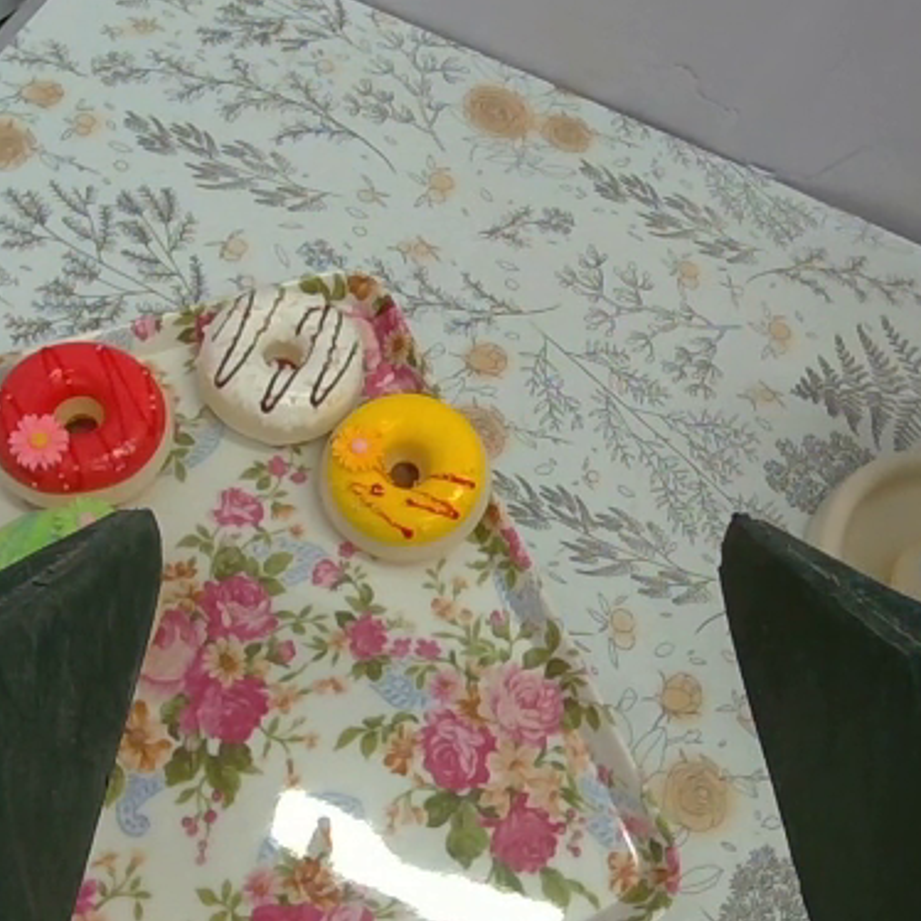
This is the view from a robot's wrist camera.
Query: Turn this photo upside down. Is the red donut seen at (80, 414) then to the left or right of the gripper?
Result: Right.
Query: To carry something from the white donut seen at (281, 363) over to the red donut seen at (80, 414), which direction in the camera image does the arm travel, left or right?
Result: Left.
Query: Is the white donut seen at (281, 363) lost if only the left half of the frame is kept?
Result: No.
